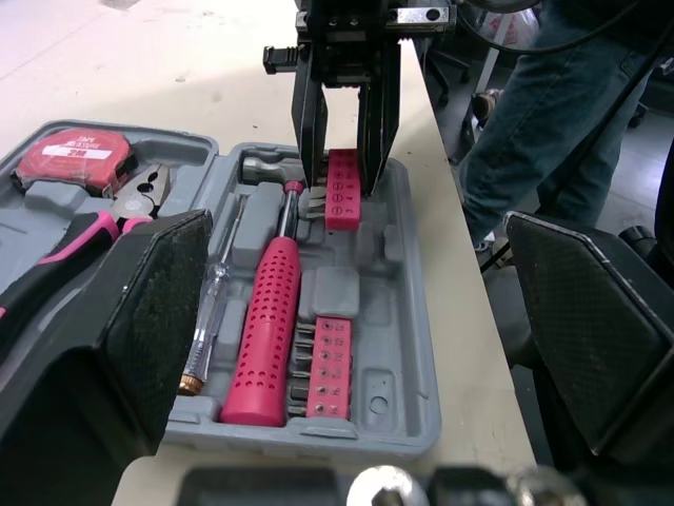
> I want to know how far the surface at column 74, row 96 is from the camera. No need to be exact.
14 in.
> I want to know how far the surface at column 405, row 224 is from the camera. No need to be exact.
9 in.
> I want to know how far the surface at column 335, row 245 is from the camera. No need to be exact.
9 in.
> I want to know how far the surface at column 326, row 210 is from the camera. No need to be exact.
8 in.
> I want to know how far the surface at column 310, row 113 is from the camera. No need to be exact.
8 in.
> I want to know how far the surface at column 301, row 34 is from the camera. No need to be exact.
8 in.
